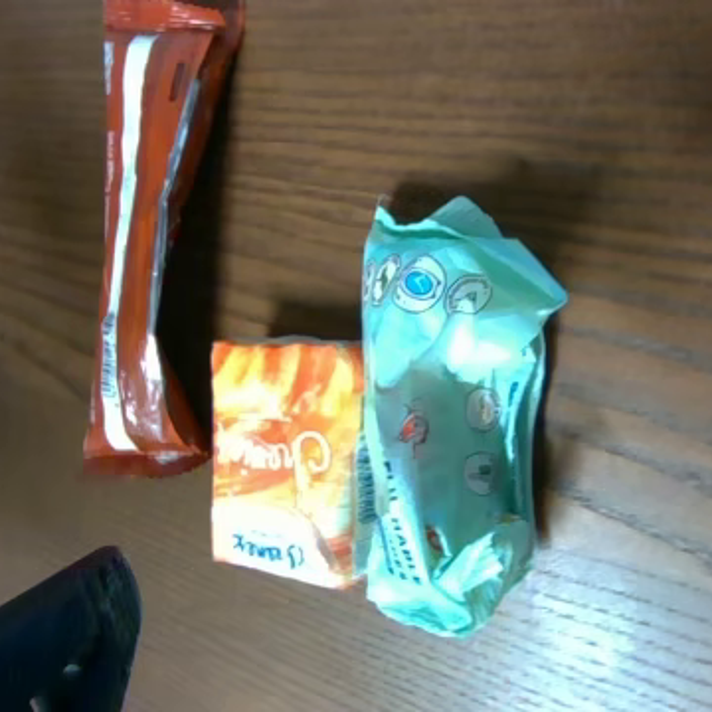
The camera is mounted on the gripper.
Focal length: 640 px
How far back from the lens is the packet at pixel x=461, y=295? 5.7 inches.
